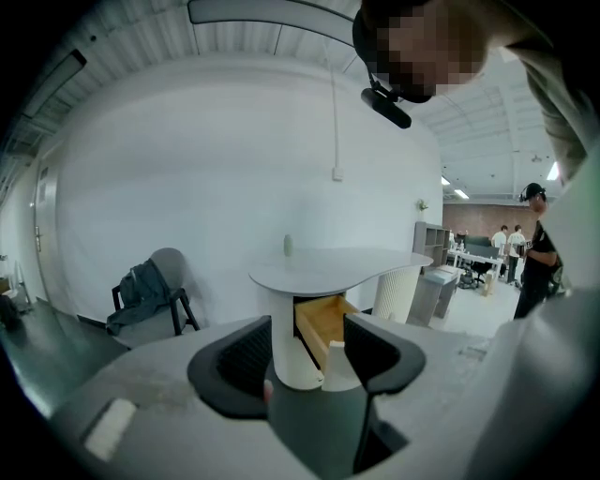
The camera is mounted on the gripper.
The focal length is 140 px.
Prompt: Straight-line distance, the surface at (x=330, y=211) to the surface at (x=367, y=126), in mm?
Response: About 952 millimeters, straight-line.

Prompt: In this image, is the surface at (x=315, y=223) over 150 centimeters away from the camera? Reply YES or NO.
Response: NO

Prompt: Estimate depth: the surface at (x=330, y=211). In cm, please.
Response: Maybe 105.2 centimeters.

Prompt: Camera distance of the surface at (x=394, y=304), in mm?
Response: The camera is 875 millimeters from the surface at (x=394, y=304).

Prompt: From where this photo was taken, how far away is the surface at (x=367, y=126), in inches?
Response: It's 41.5 inches away.

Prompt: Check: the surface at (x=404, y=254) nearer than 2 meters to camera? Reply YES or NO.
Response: YES

